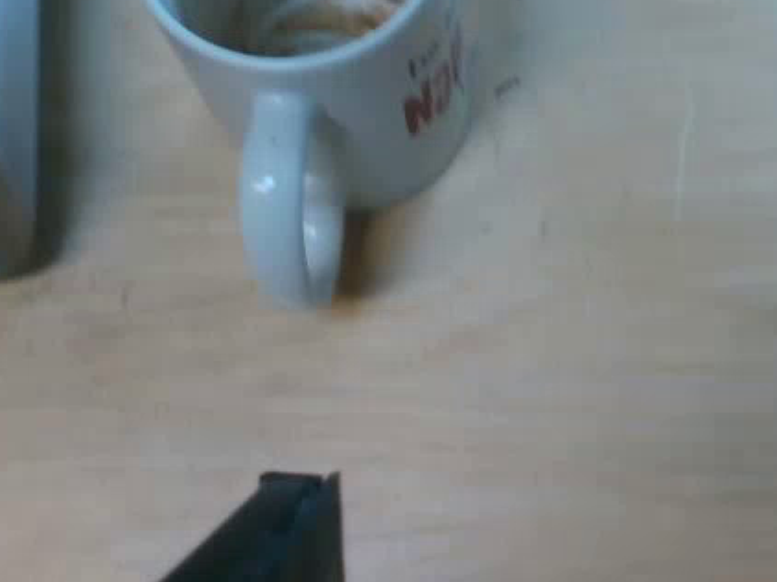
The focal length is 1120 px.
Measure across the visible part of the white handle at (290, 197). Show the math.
Actual size ≈ 5.9 cm
Edge pixels: (290, 94), (290, 304)
Size in the image = 304 − 94 = 210 px
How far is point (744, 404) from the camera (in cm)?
35.2
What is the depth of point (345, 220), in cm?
36.6
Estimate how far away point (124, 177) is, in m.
0.37
